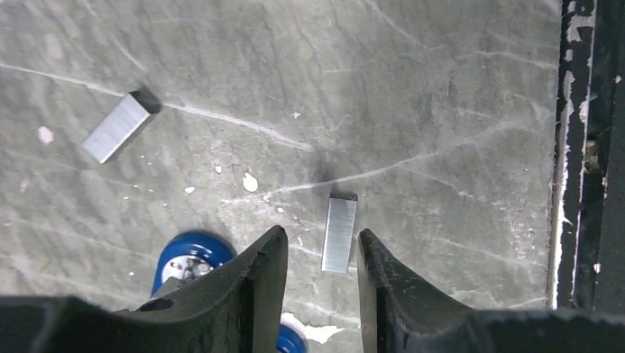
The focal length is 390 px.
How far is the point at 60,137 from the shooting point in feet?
0.60

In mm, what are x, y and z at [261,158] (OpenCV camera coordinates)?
(-22, -8, 175)

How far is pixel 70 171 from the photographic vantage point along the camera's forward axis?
0.615 feet

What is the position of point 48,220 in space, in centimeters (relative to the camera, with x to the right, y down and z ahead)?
(-12.9, 2.2, 19.7)

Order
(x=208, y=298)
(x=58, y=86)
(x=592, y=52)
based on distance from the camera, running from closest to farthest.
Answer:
(x=208, y=298)
(x=592, y=52)
(x=58, y=86)

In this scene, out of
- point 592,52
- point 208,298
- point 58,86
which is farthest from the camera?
point 58,86

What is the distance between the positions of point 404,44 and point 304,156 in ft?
0.20

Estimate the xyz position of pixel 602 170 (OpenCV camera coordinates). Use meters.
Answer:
(0.124, -0.003, 0.157)

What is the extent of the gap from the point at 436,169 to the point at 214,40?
4.24 inches

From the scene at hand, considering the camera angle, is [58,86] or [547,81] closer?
[547,81]

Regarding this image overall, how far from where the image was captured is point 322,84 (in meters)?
0.16

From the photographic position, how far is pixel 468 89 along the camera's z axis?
0.510 feet

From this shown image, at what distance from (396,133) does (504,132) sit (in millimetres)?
45

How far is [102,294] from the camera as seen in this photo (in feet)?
0.68

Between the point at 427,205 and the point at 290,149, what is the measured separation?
66 mm

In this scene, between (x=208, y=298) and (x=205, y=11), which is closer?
(x=208, y=298)

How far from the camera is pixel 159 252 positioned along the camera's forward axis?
196 millimetres

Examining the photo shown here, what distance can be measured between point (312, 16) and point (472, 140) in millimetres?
83

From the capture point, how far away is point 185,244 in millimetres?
186

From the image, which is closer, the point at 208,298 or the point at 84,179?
the point at 208,298

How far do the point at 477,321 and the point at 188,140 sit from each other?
16.1 cm

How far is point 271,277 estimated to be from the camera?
11.2 centimetres

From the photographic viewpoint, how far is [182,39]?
163 millimetres
